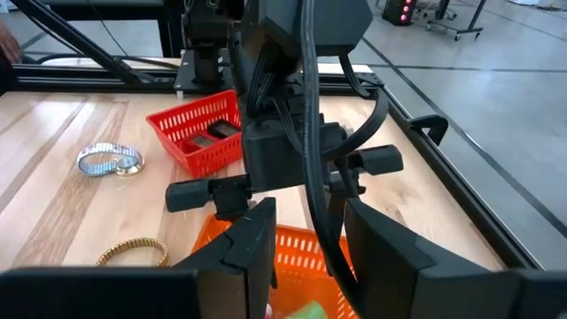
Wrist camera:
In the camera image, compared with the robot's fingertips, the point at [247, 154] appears higher.
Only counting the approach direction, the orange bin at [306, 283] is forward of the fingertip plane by 137 millimetres.
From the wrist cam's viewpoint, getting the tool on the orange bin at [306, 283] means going down.
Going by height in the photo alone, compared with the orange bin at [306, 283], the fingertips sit higher.
